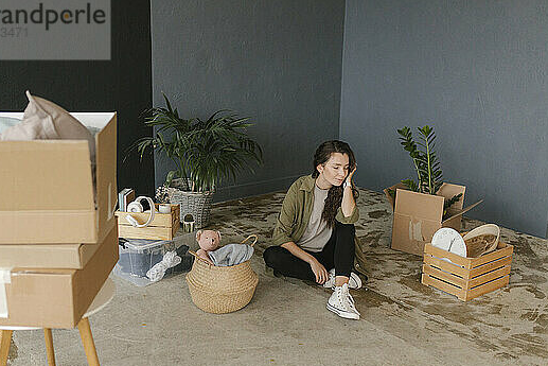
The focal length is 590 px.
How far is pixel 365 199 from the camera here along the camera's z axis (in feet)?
15.8

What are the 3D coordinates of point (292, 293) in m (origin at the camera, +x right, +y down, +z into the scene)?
(0.09, 0.55, 2.93)

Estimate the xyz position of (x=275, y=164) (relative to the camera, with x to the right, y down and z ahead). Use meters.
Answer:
(0.01, -0.15, 4.93)

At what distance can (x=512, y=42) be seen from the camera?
4.03 metres

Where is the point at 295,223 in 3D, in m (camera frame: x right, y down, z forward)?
(0.11, 0.21, 3.04)

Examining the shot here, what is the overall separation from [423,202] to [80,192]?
2.41 m

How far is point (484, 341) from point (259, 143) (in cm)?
270

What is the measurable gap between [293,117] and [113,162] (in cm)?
339

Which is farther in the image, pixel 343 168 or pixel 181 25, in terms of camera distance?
pixel 181 25

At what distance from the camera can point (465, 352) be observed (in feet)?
7.83

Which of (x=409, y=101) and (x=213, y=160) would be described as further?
(x=409, y=101)

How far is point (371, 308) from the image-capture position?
9.13 feet

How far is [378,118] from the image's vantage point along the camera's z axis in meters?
5.00

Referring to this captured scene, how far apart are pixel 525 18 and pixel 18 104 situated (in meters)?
3.33

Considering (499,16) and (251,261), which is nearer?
(251,261)

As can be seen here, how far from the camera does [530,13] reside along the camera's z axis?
3907 millimetres

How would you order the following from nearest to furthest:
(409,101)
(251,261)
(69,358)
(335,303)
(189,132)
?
(69,358), (335,303), (251,261), (189,132), (409,101)

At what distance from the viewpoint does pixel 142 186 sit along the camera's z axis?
4200 millimetres

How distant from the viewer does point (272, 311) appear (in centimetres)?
273

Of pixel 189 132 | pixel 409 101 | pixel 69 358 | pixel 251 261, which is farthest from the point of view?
pixel 409 101

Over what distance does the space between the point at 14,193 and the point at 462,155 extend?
3.64 m

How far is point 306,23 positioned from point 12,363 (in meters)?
3.59

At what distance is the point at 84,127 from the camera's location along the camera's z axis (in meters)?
1.55
